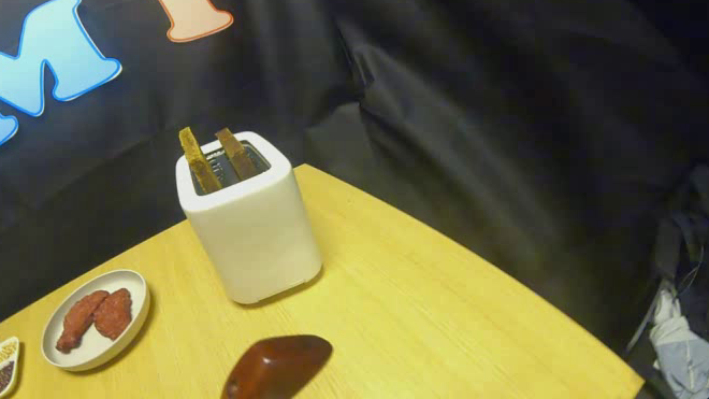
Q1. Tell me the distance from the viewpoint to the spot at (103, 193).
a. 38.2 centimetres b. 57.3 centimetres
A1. b.

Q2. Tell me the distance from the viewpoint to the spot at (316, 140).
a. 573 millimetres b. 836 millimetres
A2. b.

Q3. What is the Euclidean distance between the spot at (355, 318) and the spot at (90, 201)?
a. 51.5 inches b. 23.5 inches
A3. b.

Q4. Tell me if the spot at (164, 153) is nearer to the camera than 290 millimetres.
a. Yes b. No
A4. b.

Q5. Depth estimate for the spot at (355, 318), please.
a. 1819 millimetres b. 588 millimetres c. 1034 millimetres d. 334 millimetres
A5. d.

